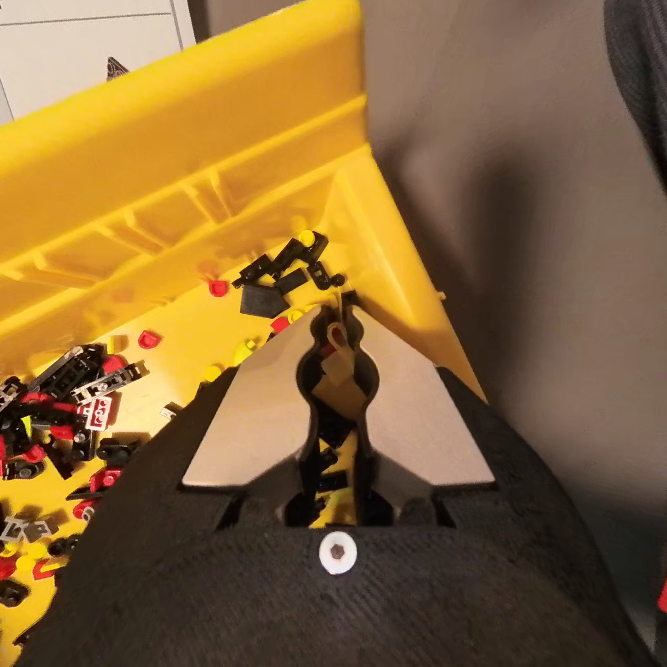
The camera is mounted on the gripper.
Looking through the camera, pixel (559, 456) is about 19 centimeters away.
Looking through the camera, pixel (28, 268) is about 8 centimeters away.
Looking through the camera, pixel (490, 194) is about 17 centimeters away.
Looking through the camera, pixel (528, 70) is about 17 centimeters away.
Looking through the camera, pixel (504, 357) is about 18 centimeters away.
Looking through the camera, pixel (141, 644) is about 4 centimeters away.
